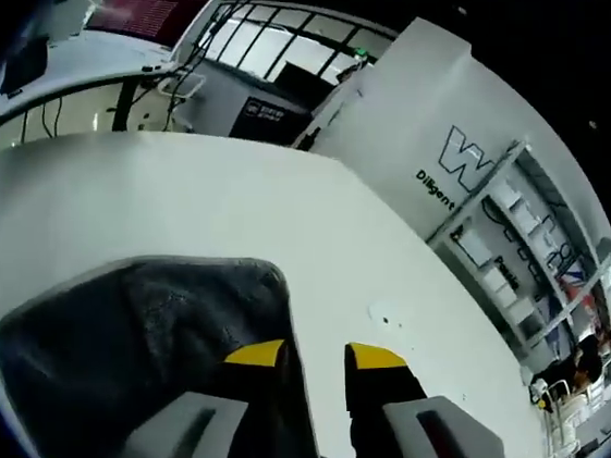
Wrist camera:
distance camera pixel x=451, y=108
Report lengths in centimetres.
Approx. 188.1 centimetres.
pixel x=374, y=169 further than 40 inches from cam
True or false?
True.
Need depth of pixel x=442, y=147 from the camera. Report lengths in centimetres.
Approx. 204.6 centimetres.
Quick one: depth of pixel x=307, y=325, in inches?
Approx. 9.0 inches.
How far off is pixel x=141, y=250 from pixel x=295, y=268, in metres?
Approx. 0.184 metres.
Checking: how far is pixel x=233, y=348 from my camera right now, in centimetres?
Approx. 14.1 centimetres.
